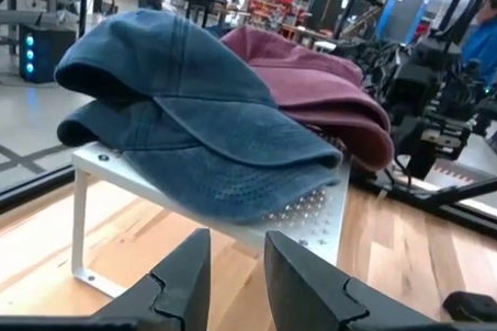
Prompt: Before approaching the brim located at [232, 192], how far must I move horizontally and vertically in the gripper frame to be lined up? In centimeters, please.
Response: It's 0.8 cm right and 3.7 cm down in the gripper's frame.

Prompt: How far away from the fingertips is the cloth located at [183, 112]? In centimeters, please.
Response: About 21.9 cm.

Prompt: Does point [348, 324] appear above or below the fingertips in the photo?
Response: Point [348, 324] appears below the fingertips in the photo.

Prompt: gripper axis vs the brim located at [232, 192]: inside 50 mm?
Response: Yes

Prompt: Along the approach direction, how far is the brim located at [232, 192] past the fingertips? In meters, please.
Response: 0.154 m along the approach axis.

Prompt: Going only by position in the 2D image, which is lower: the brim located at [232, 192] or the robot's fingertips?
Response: In the 2D image, the robot's fingertips appear lower than the brim located at [232, 192].

